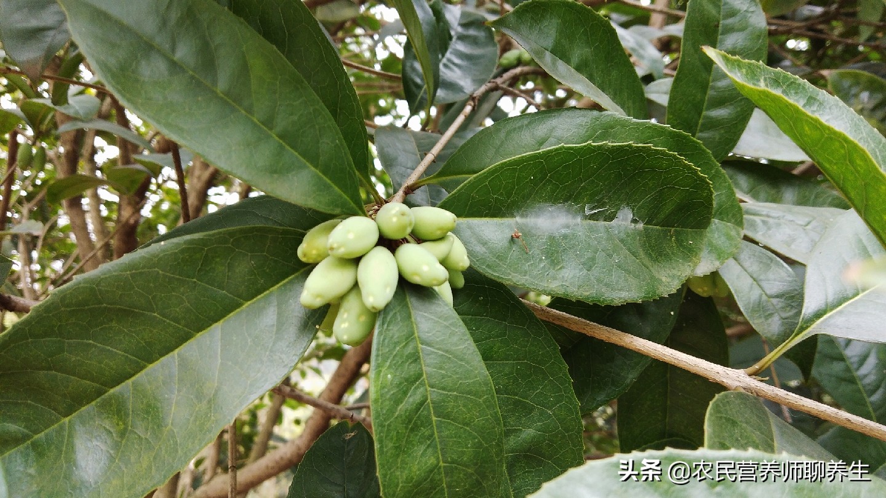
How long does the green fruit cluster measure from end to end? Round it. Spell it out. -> four centimetres
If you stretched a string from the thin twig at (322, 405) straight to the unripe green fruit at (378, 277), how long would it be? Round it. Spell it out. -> eighteen centimetres
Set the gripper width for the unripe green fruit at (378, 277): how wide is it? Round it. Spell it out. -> one centimetre
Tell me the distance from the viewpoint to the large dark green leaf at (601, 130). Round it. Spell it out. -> nineteen centimetres
